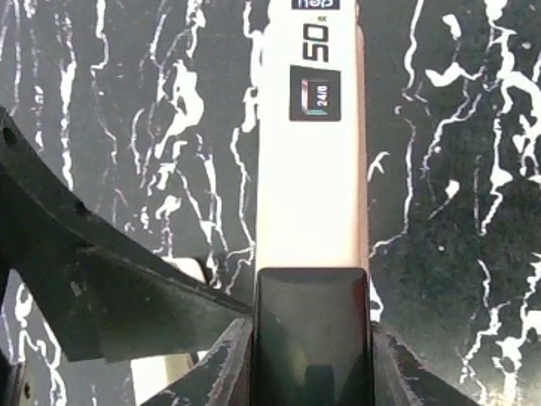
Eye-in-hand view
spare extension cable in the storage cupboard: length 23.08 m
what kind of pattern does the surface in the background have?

marble-like veins

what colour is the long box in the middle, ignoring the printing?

It's a pale cream or off-white.

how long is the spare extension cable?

23.08 m

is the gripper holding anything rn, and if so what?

It looks to be holding the long box with a glossy black end.

What's the depth to the spot located at (312, 125), in m? Number only.

0.148

Determine the distance from the spot at (393, 314) to the spot at (237, 332). [m] Number only.

0.144

